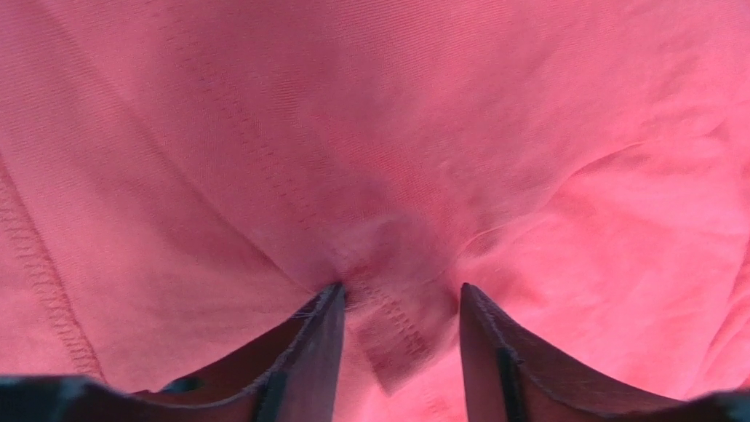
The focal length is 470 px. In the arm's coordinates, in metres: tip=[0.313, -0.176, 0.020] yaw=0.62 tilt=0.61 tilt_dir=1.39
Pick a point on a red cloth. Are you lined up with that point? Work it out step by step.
Red cloth: at (225, 139)
Going straight down, the gripper lands at: (389, 284)
Gap right in the picture ≈ -0.042 m
Gap up in the picture ≈ 0.052 m
Picture right, in the arm's axes = (cos(yaw), sin(yaw)) = (cos(0.62), sin(0.62)) = (0.814, 0.581)
Picture up, in the arm's axes = (-sin(yaw), cos(yaw)) = (-0.581, 0.814)
Move = gap right × picture right + gap up × picture up = -0.042 × (0.814, 0.581) + 0.052 × (-0.581, 0.814) = (-0.064, 0.018) m
Target = tip + move = (0.313, -0.176) + (-0.064, 0.018) = (0.249, -0.158) m
Distance to move = √((-0.064)² + 0.018²) = 0.066 m
Lined up (within 0.02 m)? 0.066 ≥ 0.02, so no
